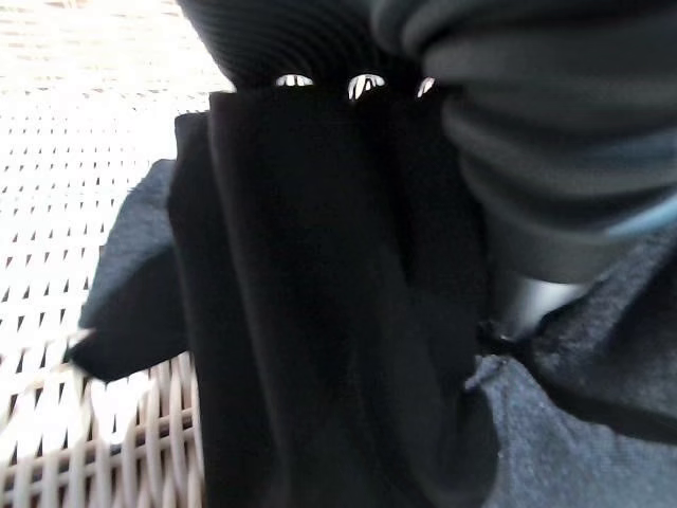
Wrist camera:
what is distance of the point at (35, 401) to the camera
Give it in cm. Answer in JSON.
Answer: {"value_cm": 12.3}
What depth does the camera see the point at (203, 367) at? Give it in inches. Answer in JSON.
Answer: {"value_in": 3.1}
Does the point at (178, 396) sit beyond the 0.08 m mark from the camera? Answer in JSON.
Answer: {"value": true}
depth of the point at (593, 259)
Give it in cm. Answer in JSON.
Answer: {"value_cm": 6.5}
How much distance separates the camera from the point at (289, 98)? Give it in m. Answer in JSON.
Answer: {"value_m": 0.077}
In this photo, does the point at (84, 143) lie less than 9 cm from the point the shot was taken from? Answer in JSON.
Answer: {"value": false}
